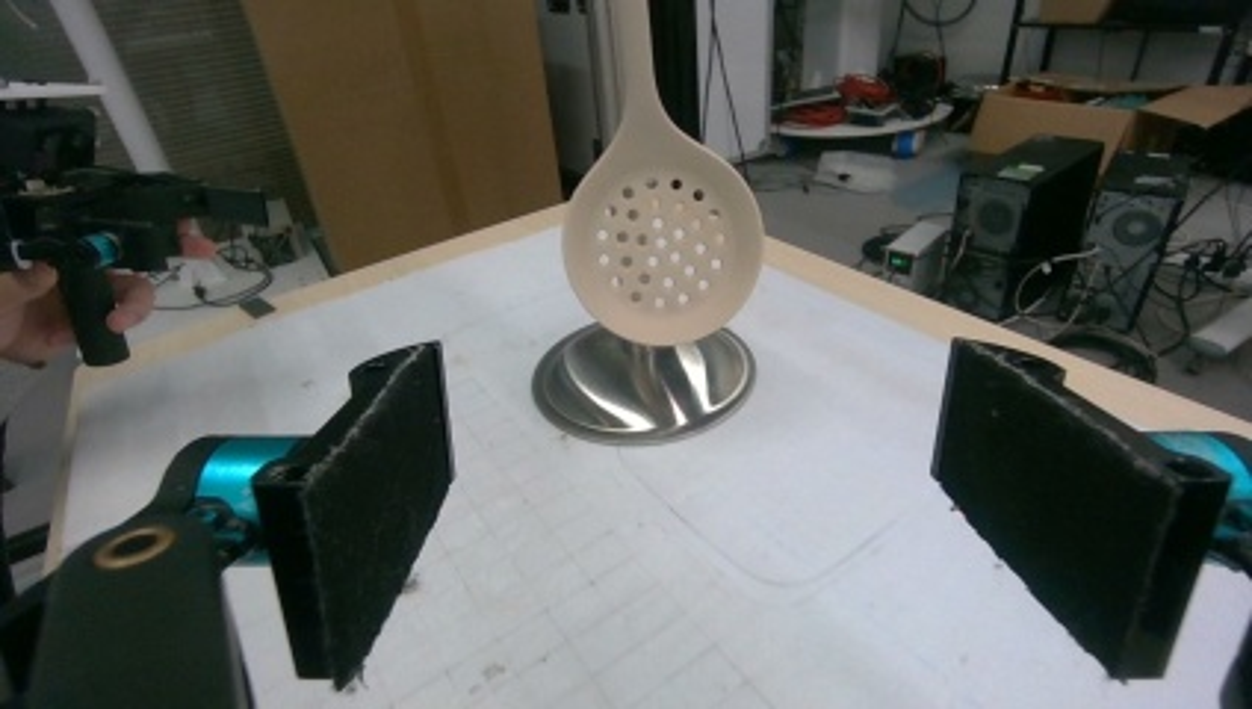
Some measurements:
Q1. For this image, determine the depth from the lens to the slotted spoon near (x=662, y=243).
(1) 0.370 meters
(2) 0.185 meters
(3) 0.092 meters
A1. 1

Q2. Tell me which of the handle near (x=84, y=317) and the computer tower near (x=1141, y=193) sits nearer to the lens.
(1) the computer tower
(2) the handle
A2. 2

